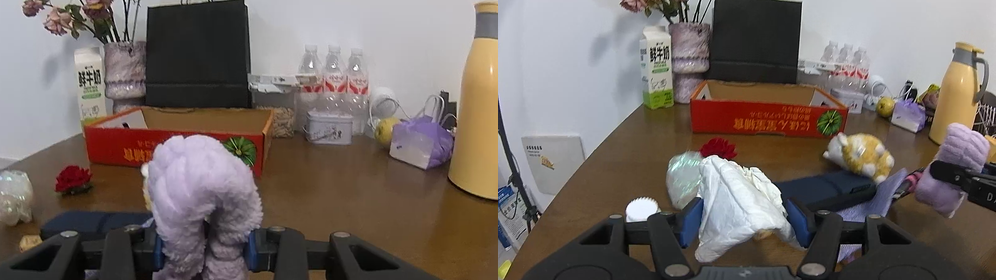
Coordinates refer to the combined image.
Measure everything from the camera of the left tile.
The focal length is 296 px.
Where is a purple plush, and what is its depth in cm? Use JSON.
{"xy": [201, 203], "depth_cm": 9.7}
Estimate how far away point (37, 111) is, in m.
0.964
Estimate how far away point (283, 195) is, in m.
0.391
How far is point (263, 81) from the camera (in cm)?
65.9
